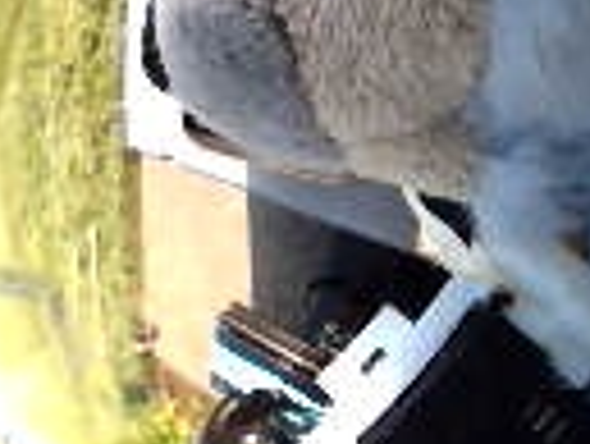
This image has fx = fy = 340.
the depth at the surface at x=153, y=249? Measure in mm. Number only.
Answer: 1732
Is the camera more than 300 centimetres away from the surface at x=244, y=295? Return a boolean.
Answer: false
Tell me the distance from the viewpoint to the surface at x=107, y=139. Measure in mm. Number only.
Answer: 1607
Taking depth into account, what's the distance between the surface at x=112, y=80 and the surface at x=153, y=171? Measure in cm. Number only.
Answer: 50.9
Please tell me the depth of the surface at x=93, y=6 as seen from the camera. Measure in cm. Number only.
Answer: 136.9
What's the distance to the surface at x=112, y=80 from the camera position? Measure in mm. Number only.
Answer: 1461
